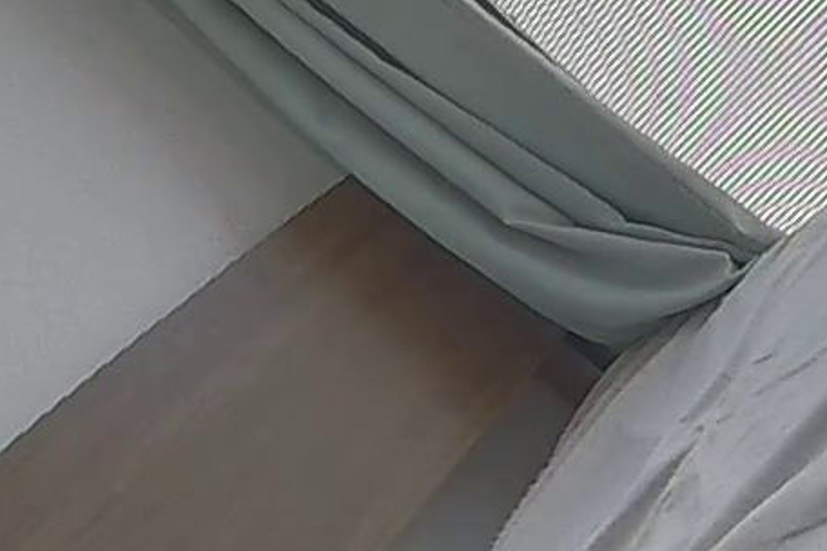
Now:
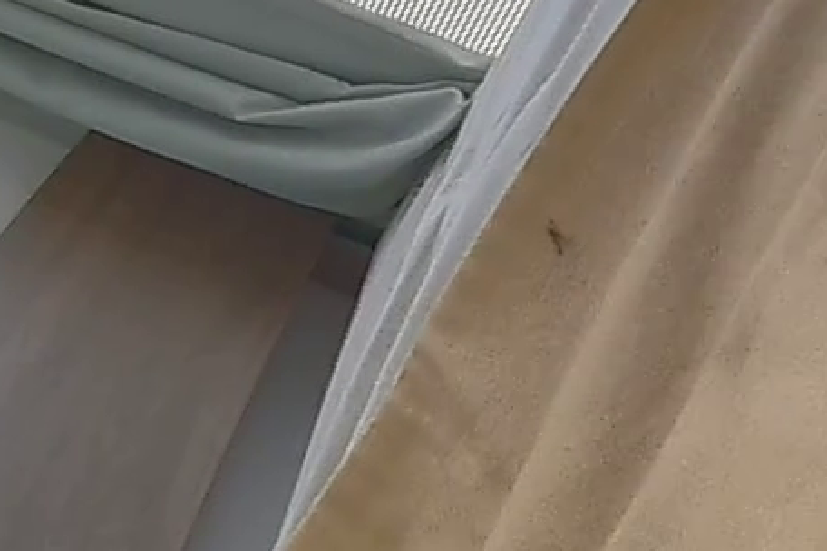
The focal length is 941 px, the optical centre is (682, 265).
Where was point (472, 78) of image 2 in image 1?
[744, 253]
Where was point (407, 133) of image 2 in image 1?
[663, 286]
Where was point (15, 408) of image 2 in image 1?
[208, 436]
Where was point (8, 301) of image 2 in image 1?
[232, 324]
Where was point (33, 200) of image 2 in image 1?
[283, 227]
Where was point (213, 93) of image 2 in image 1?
[487, 185]
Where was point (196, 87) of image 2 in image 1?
[472, 174]
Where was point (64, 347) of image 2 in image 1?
[273, 387]
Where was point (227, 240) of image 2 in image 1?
[459, 321]
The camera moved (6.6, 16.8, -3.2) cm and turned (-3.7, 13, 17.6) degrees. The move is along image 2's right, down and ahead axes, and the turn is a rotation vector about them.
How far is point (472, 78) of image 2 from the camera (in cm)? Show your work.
Same point in image 1: (744, 253)
Lens distortion: small
With the camera's turn undone = (744, 253) rotated by (3.7, -13, -17.6) degrees = (516, 207)
Disparity in y = 207 - 78 = 129 px
Pixels from centre = 207 - 265 = -58 px
Depth = (focal length × move down - pixels from centre × move ahead) / disparity = (941 × 16.8 - (-58) × (-3.2)) / 129 = (15808.8 - 185.6) / 129 = 15623.2 / 129 = 121.1 cm
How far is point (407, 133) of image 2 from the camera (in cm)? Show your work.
Same point in image 1: (663, 286)
Lens distortion: small
With the camera's turn undone = (663, 286) rotated by (3.7, -13, -17.6) degrees = (446, 264)
Disparity in y = 264 - 133 = 131 px
Pixels from centre = 264 - 265 = -1 px
Depth = (focal length × move down - pixels from centre × move ahead) / disparity = (941 × 16.8 - (-1) × (-3.2)) / 131 = (15808.8 - 3.2) / 131 = 15805.6 / 131 = 120.7 cm
